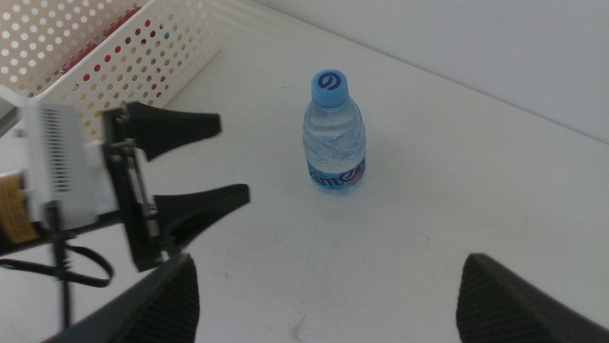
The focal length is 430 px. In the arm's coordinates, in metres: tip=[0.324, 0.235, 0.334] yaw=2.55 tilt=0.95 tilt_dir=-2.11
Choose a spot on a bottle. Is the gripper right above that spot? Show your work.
Bottle: pixel (335, 138)
Spot straight below the gripper: below the image
Error right in the image ≈ 0.006 m
Error up in the image ≈ 0.217 m
Image right, in the arm's axes = (cos(yaw), sin(yaw)) = (cos(2.55), sin(2.55)) = (-0.830, 0.558)
Image up, in the arm's axes = (-sin(yaw), cos(yaw)) = (-0.558, -0.830)
Move = error right × image right + error up × image up = 0.006 × (-0.830, 0.558) + 0.217 × (-0.558, -0.830) = (-0.126, -0.177) m
New position = tip + move = (0.324, 0.235) + (-0.126, -0.177) = (0.198, 0.058) m
Length of the move = √((-0.126)² + (-0.177)²) = 0.217 m
Lined up (within 0.02 m)? 0.217 ≥ 0.02, so no
